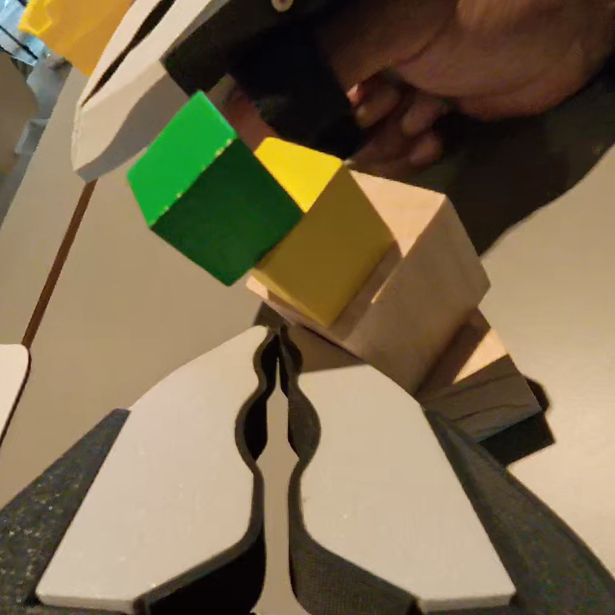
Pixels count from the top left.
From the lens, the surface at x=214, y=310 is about 0.28 metres away.
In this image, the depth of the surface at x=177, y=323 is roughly 0.29 metres.
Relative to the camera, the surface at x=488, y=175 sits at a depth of 0.22 metres.
